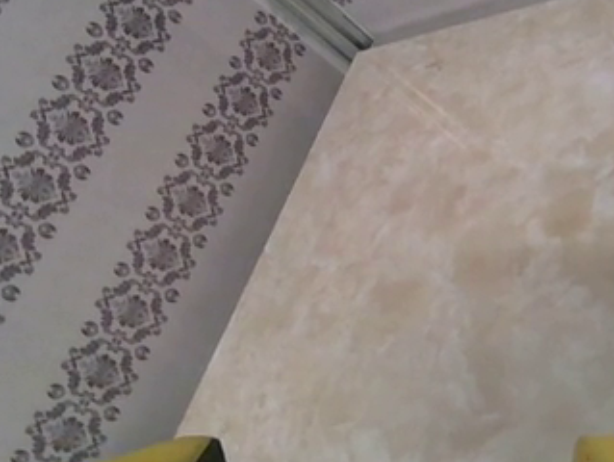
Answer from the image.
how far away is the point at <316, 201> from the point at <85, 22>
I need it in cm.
26.8 cm
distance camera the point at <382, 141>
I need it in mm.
683 mm
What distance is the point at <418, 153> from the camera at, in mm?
631 mm
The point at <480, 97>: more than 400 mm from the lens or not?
yes
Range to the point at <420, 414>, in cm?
48.5 cm
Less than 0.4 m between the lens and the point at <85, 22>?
no
